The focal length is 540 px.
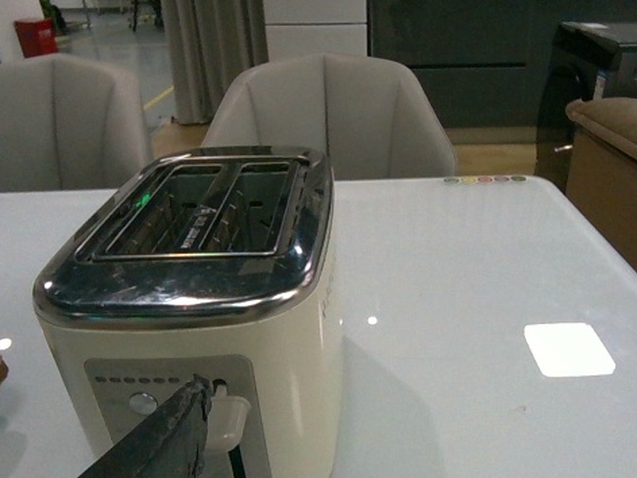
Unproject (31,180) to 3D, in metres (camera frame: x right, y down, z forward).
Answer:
(-0.575, -0.117, 1.134)

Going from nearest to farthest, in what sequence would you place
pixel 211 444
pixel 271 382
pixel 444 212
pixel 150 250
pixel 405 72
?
pixel 211 444 → pixel 271 382 → pixel 150 250 → pixel 444 212 → pixel 405 72

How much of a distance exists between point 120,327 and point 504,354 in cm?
36.4

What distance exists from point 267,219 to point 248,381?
7.87 inches

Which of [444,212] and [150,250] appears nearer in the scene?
[150,250]

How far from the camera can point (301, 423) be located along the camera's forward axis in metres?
0.304

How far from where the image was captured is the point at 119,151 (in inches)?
40.96

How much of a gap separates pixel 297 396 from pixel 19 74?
41.93 inches

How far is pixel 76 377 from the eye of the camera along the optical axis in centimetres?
27.9

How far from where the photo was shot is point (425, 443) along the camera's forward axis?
0.409 m

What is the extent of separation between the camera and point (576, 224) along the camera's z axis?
0.715 metres

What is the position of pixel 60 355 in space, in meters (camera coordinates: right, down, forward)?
(-0.129, 0.059, 0.276)

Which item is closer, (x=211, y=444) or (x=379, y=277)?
(x=211, y=444)

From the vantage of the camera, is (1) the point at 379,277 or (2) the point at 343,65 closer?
(1) the point at 379,277

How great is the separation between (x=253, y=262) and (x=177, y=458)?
204 millimetres

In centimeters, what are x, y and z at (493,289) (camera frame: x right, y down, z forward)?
(19.8, 5.7, 59.2)

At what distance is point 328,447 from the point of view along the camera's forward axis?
0.344m

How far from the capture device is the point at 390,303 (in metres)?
0.580

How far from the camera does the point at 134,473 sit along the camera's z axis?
0.075m

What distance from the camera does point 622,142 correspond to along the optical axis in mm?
1441

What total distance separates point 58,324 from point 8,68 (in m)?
1.040

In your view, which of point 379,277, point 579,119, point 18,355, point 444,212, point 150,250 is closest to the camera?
point 150,250

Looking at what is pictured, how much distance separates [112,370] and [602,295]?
511 mm
